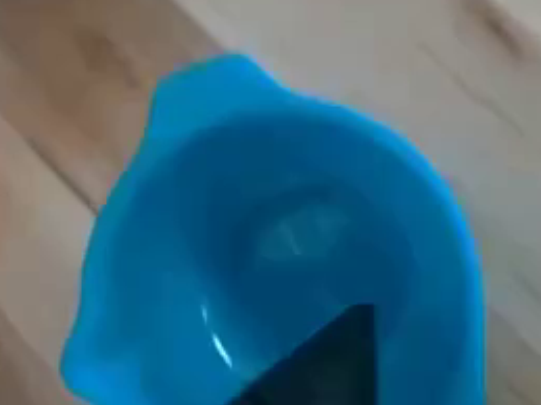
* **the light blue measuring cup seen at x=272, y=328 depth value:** 13 centimetres
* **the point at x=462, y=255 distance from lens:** 9 centimetres
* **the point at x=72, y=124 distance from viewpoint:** 15 centimetres
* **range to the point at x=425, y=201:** 10 centimetres
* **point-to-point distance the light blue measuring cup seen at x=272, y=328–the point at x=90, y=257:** 3 centimetres
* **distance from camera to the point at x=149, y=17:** 15 centimetres
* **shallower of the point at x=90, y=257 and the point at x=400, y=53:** the point at x=90, y=257
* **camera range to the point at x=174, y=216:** 11 centimetres
